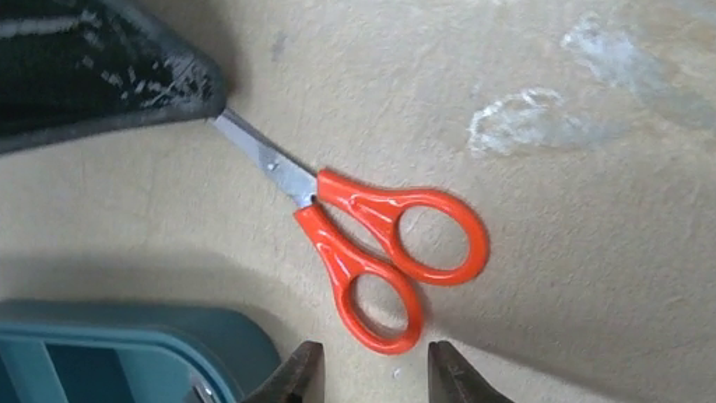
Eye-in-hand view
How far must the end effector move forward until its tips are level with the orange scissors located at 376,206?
About 29 mm.

